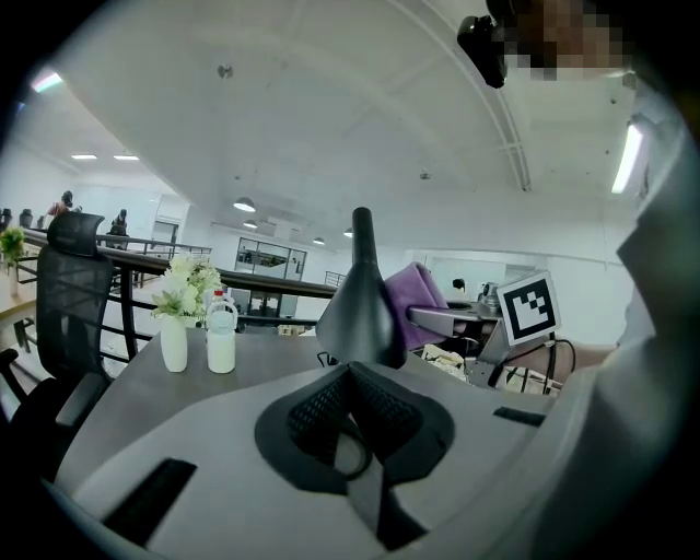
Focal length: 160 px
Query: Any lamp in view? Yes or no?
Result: yes
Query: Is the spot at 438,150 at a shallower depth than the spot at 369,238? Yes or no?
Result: no
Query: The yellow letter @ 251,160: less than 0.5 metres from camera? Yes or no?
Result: I'd need a view that shows the yellow letter, and this one doesn't.
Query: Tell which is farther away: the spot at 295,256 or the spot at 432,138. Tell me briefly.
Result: The spot at 295,256 is deeper.
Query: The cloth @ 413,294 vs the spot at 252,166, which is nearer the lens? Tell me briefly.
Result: It's the cloth @ 413,294.
